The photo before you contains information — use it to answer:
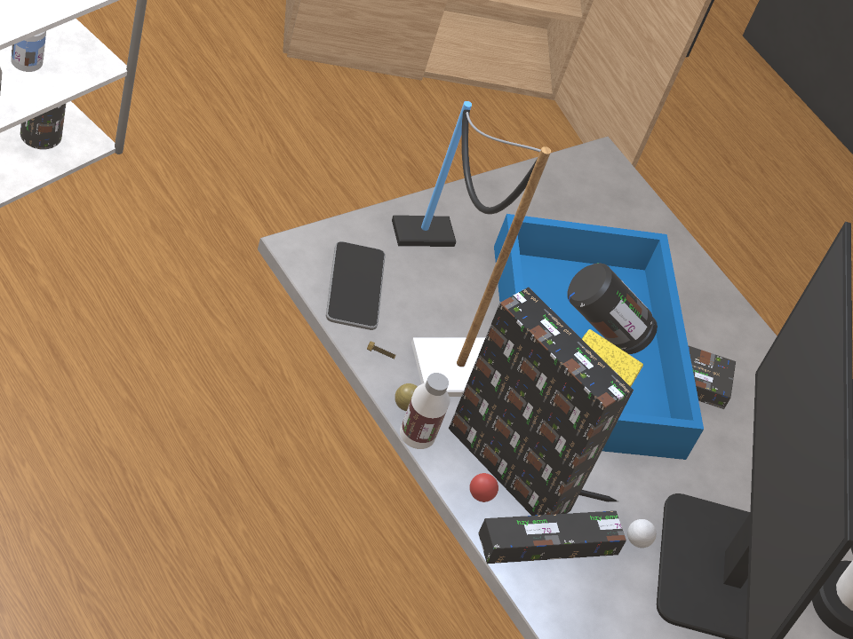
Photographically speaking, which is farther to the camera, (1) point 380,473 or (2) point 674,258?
(1) point 380,473

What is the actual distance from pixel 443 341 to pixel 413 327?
5.5 centimetres

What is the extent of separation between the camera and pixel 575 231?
2811mm

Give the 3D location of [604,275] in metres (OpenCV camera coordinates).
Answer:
(0.259, -0.064, 2.659)

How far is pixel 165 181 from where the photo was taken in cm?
366.6

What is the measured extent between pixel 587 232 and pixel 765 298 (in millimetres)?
1148

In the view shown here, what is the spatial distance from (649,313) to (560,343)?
1.294 feet

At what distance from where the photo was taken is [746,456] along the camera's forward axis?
2.689 meters

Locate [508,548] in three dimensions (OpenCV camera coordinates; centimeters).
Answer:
(10.9, 30.5, 243.4)

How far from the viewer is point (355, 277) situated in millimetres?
2725

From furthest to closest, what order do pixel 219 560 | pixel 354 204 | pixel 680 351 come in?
pixel 354 204, pixel 219 560, pixel 680 351

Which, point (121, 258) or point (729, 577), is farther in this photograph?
point (121, 258)

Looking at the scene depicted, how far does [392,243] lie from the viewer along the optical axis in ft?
9.184

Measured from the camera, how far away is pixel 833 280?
7.735 feet

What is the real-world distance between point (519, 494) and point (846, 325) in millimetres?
529

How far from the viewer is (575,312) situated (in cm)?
279.2

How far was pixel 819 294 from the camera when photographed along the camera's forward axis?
2405 millimetres
